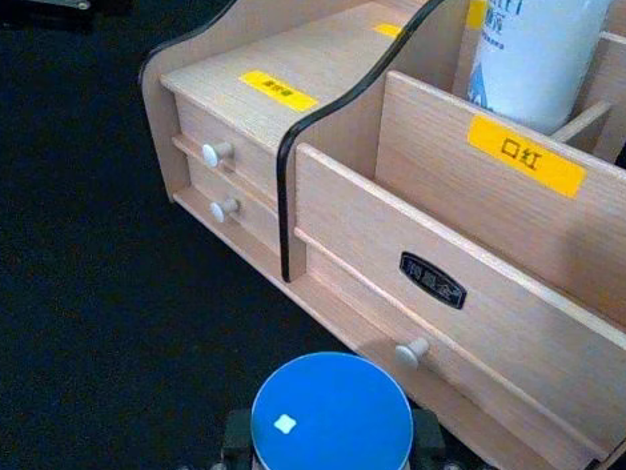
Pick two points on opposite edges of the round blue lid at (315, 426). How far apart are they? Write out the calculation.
Actual size ≈ 4.7 cm
Endpoints: (252, 426), (412, 426)
Apparent size = 412 - 252 = 160 px
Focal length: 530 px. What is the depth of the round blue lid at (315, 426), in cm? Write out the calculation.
Distance from the camera = focal length · actual size / apparent size = 530 · 4.7 / 160 = 15.6 cm
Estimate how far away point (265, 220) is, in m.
0.285
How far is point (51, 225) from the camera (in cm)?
32.4
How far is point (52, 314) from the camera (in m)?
0.276
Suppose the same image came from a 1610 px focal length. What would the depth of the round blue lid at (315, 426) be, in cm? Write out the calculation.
Distance from the camera = focal length · actual size / apparent size = 1610 · 4.7 / 160 = 47.3 cm
